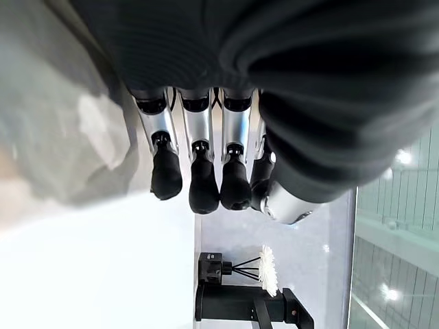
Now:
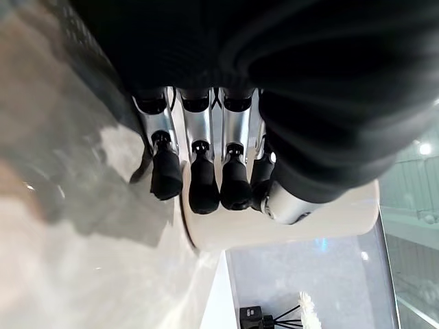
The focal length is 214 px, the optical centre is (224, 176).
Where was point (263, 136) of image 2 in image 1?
on the gripper
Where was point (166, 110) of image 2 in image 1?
on the gripper
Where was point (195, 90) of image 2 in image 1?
on the gripper
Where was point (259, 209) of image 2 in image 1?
on the gripper
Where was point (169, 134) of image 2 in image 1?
on the gripper
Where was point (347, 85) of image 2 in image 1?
on the gripper
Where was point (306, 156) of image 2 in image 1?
on the gripper
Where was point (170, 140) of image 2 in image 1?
on the gripper
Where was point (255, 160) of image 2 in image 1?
on the gripper
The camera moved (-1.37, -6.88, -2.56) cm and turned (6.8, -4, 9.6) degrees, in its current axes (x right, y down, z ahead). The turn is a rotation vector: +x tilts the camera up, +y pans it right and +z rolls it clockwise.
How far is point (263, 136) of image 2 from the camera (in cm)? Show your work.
Same point in image 1: it moves with the camera, so can't triangulate
Estimated depth ≈ 13.8 cm
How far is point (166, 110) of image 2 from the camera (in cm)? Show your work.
Same point in image 1: it moves with the camera, so can't triangulate
Estimated depth ≈ 11.9 cm
